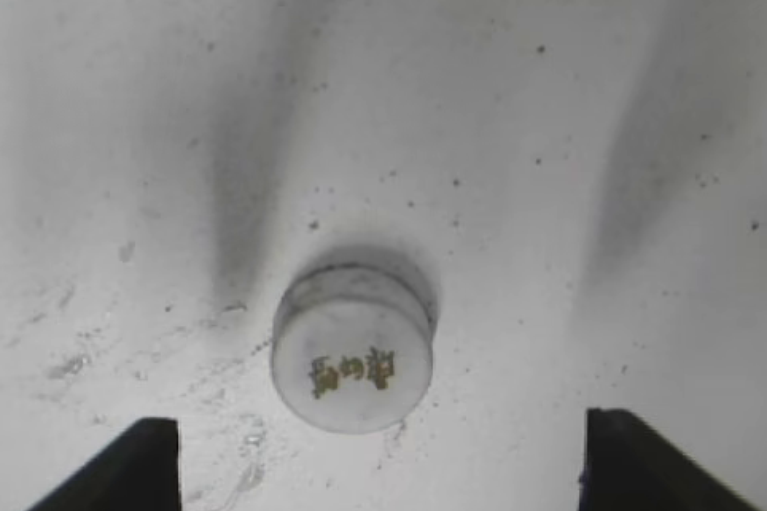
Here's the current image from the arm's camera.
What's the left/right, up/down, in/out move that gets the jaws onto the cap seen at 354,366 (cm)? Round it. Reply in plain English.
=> Roughly 1 cm to the left, 1 cm up and 2 cm forward.
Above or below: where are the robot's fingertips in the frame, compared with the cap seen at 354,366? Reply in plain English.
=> In the frame, the robot's fingertips are below the cap seen at 354,366.
